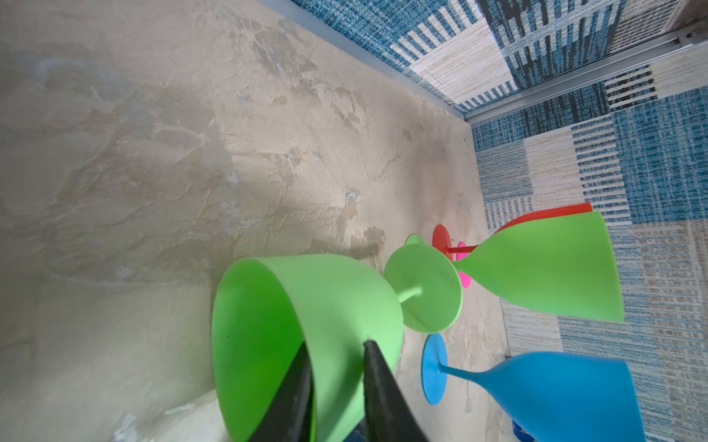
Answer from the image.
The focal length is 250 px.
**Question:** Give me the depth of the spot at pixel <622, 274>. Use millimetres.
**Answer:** 516 millimetres

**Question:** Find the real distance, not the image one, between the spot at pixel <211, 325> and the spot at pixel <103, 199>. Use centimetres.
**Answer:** 7.5 centimetres

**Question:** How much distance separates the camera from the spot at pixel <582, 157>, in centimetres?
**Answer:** 53.8 centimetres

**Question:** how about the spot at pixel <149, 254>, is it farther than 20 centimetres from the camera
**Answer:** no

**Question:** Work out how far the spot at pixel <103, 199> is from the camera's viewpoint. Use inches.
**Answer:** 4.3 inches

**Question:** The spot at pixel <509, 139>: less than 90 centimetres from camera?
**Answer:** yes

